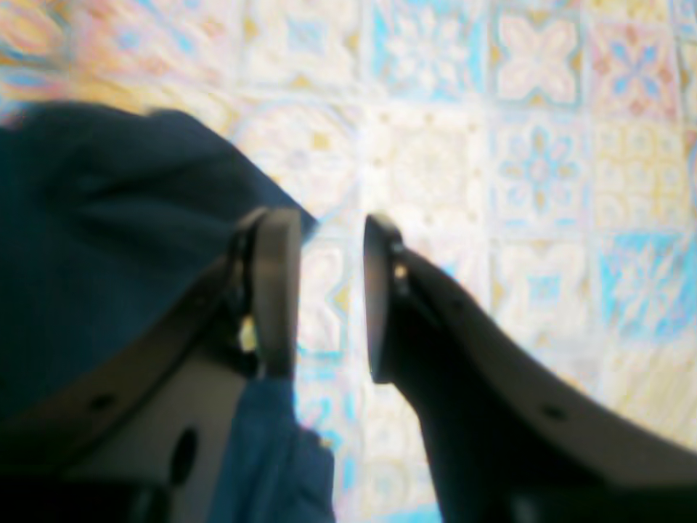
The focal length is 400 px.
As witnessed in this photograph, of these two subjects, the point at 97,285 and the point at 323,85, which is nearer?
the point at 97,285

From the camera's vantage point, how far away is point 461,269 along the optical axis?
258 millimetres

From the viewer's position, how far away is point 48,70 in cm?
20.5

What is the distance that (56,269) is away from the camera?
0.184 meters

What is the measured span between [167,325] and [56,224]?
0.158 m

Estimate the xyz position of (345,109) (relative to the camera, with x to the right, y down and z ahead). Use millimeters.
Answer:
(-2, -95, 249)

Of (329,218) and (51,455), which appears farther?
(329,218)

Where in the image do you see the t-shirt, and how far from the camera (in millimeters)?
[4, 219], 183 millimeters

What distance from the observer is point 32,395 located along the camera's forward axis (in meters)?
0.176

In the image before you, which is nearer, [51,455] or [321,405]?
[51,455]

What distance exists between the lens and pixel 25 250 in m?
0.182

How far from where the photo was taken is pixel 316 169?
240mm

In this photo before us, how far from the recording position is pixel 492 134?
0.900ft

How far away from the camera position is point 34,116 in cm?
19.7

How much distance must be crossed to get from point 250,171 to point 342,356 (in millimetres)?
119

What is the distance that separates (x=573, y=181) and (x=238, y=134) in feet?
0.752

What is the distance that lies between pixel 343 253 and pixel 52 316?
154 millimetres

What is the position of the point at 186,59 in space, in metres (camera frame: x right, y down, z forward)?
(-0.094, -0.117, 0.226)
